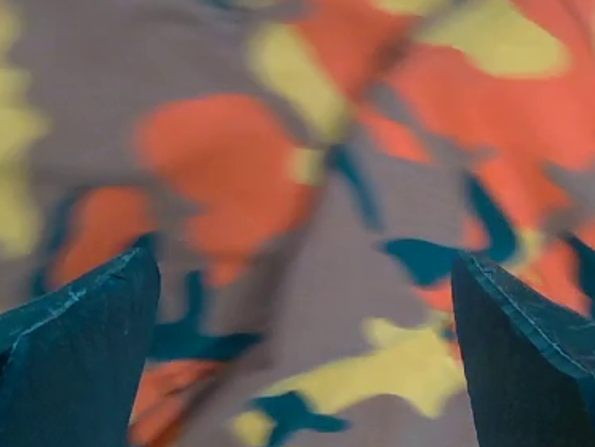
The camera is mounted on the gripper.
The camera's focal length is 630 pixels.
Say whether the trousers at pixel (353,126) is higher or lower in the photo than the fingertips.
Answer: higher
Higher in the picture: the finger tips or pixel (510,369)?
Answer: the finger tips
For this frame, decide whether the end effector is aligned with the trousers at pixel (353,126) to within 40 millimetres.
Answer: no
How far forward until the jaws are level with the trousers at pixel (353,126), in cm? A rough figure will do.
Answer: about 13 centimetres
